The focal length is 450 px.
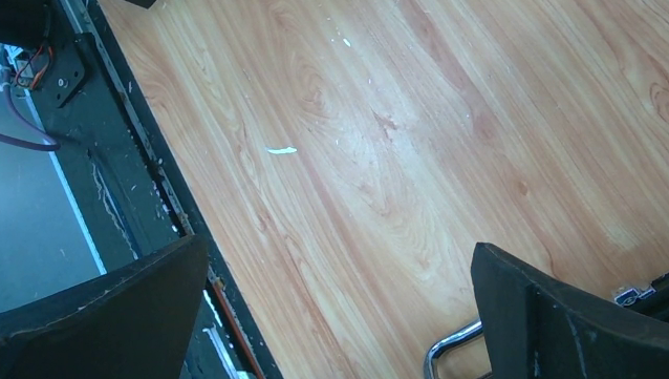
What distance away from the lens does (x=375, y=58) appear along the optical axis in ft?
1.15

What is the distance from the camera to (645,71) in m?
0.27

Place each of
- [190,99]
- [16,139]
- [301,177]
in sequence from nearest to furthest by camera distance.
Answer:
[301,177] < [190,99] < [16,139]

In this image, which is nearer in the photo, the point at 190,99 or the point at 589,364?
the point at 589,364

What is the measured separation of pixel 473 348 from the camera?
1.048ft

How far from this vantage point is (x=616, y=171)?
274 millimetres

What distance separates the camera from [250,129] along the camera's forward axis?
1.348 ft

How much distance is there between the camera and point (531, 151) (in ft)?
0.98

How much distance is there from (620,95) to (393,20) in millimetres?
166

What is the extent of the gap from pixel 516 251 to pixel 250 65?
0.899ft

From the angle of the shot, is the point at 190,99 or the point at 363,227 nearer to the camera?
the point at 363,227

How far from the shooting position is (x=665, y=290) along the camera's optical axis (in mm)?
233

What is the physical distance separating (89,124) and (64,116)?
4.6 centimetres

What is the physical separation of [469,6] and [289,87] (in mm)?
159

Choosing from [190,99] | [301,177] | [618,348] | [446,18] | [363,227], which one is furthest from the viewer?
[190,99]

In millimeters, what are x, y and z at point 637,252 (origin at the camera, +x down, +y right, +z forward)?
(39, 189, 270)

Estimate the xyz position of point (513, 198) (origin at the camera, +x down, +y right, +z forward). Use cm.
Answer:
(0.6, 12.4, 30.5)

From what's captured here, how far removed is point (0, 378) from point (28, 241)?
616 mm

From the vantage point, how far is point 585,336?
0.07 m

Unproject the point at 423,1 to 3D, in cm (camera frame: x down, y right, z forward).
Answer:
(-13.9, 6.6, 33.1)

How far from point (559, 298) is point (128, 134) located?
0.49m

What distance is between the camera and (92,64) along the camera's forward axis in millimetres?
513

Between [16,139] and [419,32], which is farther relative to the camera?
[16,139]
